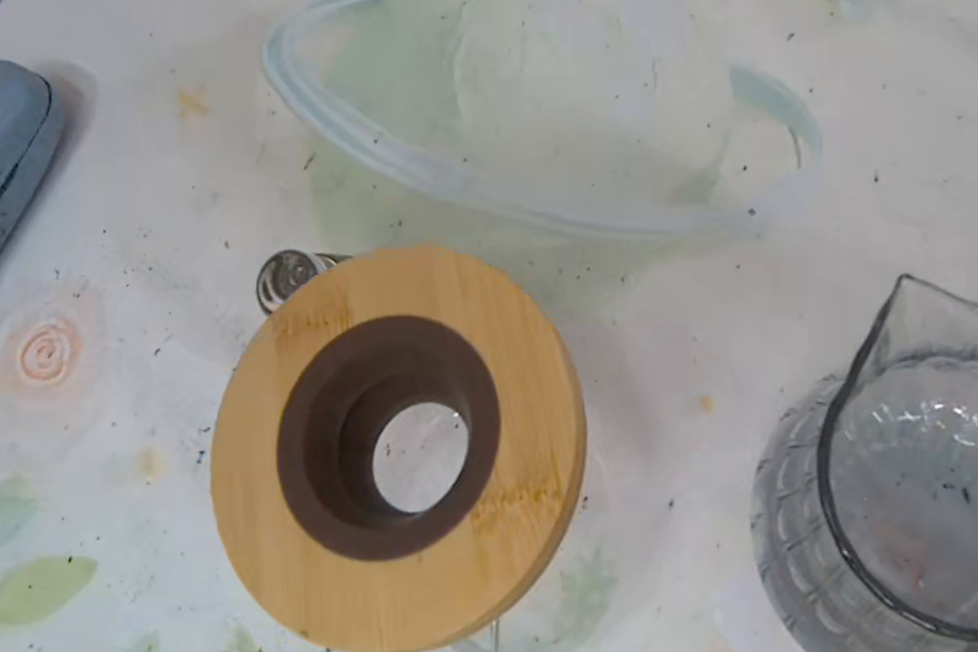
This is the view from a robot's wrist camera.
1. Do you know how wide the wooden lid at pixel <409, 326> is?
1: 3.8 inches
2: 6.4 inches
1
2. Please tell me the depth of the wooden lid at pixel <409, 326> as seen from the camera.
1: 8.6 inches
2: 14.4 inches
3: 5.1 inches
4: 3.0 inches
1
